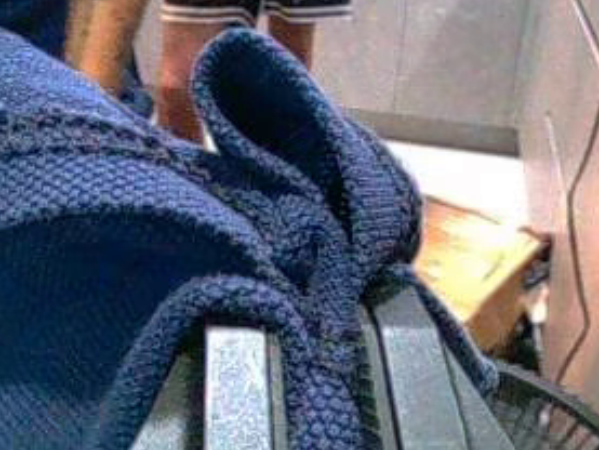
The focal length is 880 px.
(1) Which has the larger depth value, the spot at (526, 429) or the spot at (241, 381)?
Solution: I think the spot at (526, 429).
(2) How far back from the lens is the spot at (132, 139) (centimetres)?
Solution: I'd say 9.6 centimeters.
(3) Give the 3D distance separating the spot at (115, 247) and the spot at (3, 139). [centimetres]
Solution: roughly 1.9 centimeters
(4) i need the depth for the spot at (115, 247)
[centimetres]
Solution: Maybe 9.2 centimeters.
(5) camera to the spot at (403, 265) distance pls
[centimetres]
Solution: Roughly 10.2 centimeters.
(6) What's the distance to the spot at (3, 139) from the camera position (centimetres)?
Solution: About 9.6 centimeters.
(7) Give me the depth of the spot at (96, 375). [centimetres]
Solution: 10.0 centimeters, roughly.
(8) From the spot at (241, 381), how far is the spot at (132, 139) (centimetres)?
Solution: Straight line: 3.2 centimeters.
